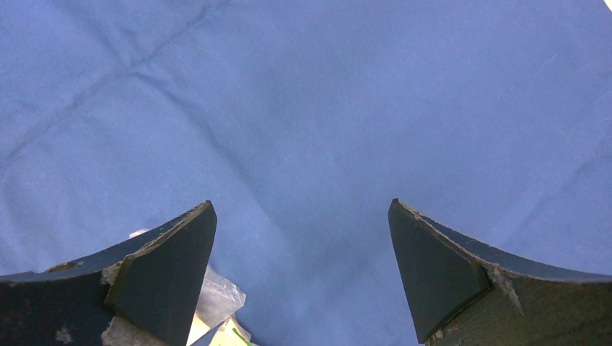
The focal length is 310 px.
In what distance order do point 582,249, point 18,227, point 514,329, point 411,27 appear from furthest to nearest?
point 582,249
point 411,27
point 18,227
point 514,329

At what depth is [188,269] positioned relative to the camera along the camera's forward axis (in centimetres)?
11.4

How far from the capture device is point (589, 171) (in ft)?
1.020

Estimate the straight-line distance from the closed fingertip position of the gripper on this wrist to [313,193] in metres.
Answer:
0.114

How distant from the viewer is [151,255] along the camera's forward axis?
3.43 inches

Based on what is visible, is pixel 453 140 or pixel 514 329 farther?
pixel 453 140

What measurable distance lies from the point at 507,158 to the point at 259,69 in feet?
0.806

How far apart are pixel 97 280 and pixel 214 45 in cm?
22.9

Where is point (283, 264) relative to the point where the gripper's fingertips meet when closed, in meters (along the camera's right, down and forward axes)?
(-0.016, 0.058, 0.107)

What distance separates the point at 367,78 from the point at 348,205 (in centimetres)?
11.3

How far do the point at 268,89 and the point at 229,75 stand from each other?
33 mm

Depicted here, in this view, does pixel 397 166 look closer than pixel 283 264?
No

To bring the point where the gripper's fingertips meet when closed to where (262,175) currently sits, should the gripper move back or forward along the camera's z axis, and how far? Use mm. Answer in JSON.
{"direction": "forward", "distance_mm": 107}

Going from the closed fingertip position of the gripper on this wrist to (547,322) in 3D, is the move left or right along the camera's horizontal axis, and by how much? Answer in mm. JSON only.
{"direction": "right", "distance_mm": 44}

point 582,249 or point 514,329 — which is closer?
point 514,329

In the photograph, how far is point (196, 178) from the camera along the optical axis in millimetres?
247

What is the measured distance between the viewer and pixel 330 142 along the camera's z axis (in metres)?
0.267

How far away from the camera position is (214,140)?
0.251m

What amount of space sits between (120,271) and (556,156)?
376 millimetres

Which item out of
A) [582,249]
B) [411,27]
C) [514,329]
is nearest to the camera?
[514,329]

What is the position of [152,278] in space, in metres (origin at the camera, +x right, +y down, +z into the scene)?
(-0.043, 0.030, 0.088)

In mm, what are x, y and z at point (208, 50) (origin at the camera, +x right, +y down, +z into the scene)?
(-78, -100, 252)

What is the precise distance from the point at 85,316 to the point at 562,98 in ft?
1.327

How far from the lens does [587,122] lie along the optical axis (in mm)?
313

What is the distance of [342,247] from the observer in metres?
0.266

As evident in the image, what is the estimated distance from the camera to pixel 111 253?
8.6 centimetres

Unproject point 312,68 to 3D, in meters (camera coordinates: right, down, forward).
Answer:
(0.007, -0.090, 0.267)
